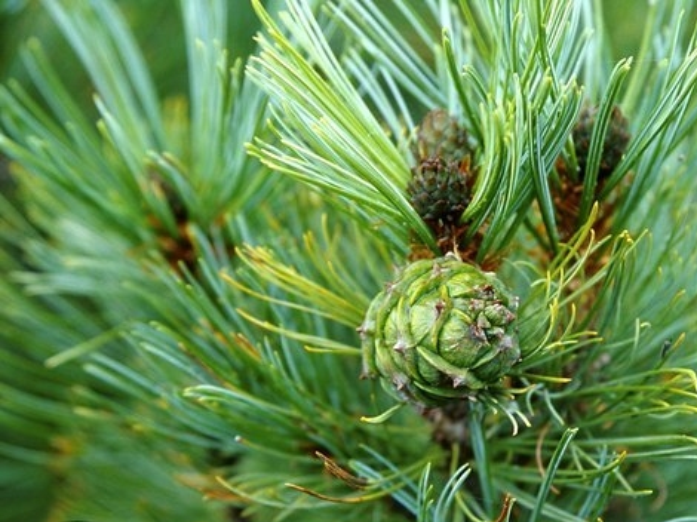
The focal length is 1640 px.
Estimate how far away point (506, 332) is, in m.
0.389
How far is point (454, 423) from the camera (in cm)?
43.7
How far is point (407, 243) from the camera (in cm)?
41.2
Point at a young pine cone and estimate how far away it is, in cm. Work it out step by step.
Position in the image: (441, 332)
Endpoints: (362, 356), (516, 307)
Apparent span = √((516 - 362)² + (356 - 307)²) = 162 px
Physical span ≈ 3.8 cm
Depth = focal length × physical span / apparent span = 1640 × 3.8 / 162 = 38.5 cm
